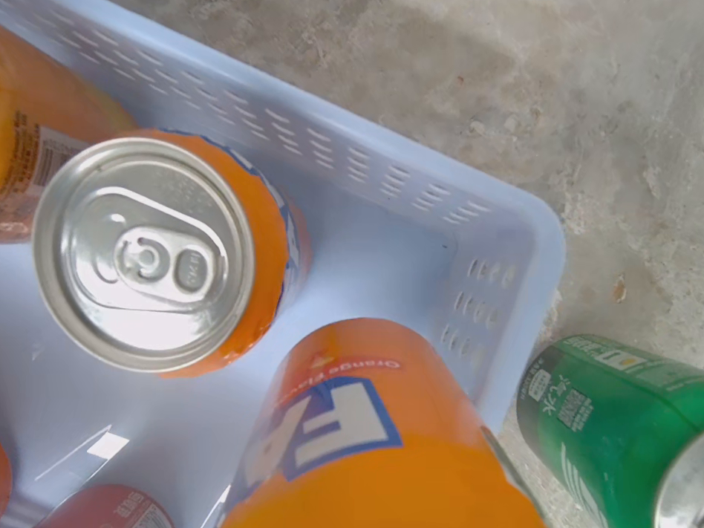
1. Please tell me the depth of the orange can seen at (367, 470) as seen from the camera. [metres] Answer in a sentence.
The distance between the lens and the orange can seen at (367, 470) is 0.073m.
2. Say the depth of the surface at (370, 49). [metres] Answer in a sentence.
In this image, the depth of the surface at (370, 49) is roughly 0.243m.
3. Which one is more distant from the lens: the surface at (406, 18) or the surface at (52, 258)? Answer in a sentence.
Out of the surface at (406, 18) and the surface at (52, 258), the one further from the camera is the surface at (406, 18).
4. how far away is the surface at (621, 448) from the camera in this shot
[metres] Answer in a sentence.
Looking through the camera, the surface at (621, 448) is about 0.149m away.
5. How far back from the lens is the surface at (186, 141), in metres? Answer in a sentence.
In this image, the depth of the surface at (186, 141) is roughly 0.135m.
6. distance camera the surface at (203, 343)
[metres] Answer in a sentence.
The range from the camera to the surface at (203, 343) is 0.131m.
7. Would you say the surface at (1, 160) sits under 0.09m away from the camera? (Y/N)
N
